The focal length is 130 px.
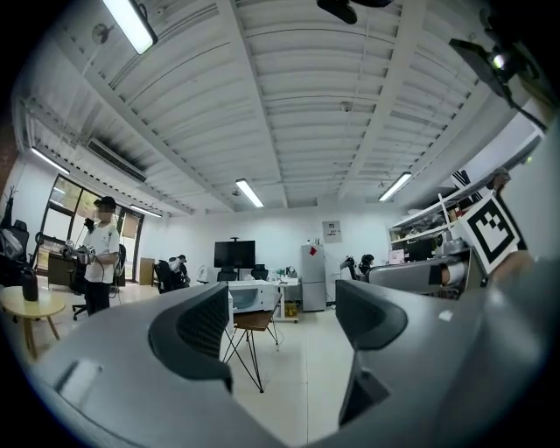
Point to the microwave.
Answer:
(250, 297)

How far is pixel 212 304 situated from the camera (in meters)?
0.060

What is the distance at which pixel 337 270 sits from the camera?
296.2 cm

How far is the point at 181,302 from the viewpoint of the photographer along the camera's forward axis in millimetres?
45

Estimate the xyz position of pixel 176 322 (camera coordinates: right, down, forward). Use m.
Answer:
(-0.040, 0.039, 0.034)

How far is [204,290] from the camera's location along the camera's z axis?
0.062m

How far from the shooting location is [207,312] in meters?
0.055

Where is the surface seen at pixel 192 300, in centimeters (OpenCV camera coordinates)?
(-4.2, 3.8, 4.9)

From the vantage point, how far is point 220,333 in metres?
0.062

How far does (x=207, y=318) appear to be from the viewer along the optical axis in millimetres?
54

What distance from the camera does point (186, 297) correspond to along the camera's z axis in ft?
0.167
